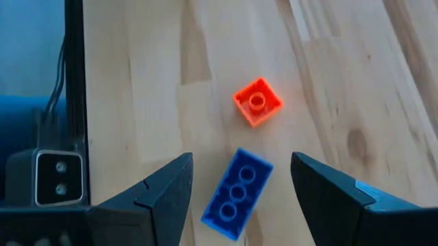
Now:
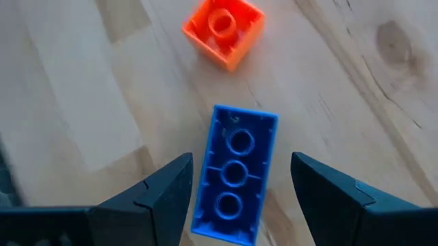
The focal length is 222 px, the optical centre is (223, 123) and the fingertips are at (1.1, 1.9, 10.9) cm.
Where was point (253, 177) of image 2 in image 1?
[248, 198]
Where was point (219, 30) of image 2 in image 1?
[253, 104]
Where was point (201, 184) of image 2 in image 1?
[215, 193]
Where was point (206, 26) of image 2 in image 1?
[247, 99]
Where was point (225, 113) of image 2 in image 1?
[243, 155]
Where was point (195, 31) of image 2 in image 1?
[239, 100]
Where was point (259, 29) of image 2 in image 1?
[278, 111]
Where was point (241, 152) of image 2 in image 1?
[246, 180]
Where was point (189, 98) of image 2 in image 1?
[222, 137]
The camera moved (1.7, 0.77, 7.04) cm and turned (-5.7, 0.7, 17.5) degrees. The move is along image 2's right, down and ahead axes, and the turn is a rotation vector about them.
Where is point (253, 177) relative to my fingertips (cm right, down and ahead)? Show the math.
Match in image 1: (248, 198)
Lens distortion: small, but the point shifts too little to triangulate reliably
Estimated depth: about 10.6 cm
Right of the camera = (x - centre x) * depth / focal length = (253 - 223) * 10.6 / 222 = 1.4 cm
Down from the camera = (y - centre y) * depth / focal length = (177 - 123) * 10.6 / 222 = 2.6 cm
From the fingertips = (right, down, depth) - fingertips = (1.4, 2.6, 10.6) - (1.1, 1.9, 10.9) = (0.3, 0.7, -0.3) cm
Would the fingertips close on that exact spot? yes
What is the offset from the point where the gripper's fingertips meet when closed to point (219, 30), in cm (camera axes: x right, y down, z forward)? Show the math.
Match in image 1: (253, 104)
Lens distortion: small
Corrected for the turn = (253, 104) rotated by (5.7, -0.7, -17.5) degrees = (240, 74)
Shift in y = 74 - 30 = 44 px
Pixels from centre = 74 - 123 = -49 px
Depth = (focal length * move down - pixels from centre * move ahead) / shift = (222 * 0.77 - (-49) * 7.04) / 44 = (170.94 - (-344.96)) / 44 = 515.9 / 44 = 11.7 cm
Right of the camera = (x - centre x) * depth / focal length = (219 - 223) * 11.7 / 222 = -0.2 cm
Down from the camera = (y - centre y) * depth / focal length = (30 - 123) * 11.7 / 222 = -4.9 cm
From the fingertips = (right, down, depth) - fingertips = (-0.2, -4.9, 11.7) - (1.1, 1.9, 10.9) = (-1.3, -6.8, 0.8) cm
Would the fingertips close on that exact spot? no
